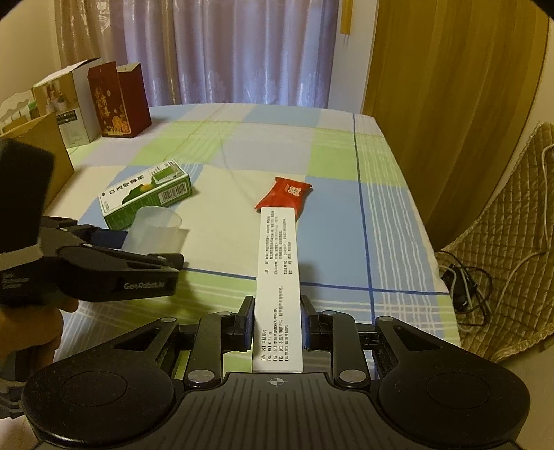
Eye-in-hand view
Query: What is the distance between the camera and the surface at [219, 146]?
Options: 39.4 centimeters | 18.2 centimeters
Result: 39.4 centimeters
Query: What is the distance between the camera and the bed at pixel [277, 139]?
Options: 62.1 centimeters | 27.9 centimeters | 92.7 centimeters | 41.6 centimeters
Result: 41.6 centimeters
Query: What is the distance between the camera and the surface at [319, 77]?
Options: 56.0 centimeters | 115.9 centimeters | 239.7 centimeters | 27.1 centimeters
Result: 115.9 centimeters
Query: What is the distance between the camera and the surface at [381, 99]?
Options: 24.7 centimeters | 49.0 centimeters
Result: 49.0 centimeters
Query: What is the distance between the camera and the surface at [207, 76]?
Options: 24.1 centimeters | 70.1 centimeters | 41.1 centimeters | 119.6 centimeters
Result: 119.6 centimeters
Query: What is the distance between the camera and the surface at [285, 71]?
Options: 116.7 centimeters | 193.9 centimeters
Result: 116.7 centimeters
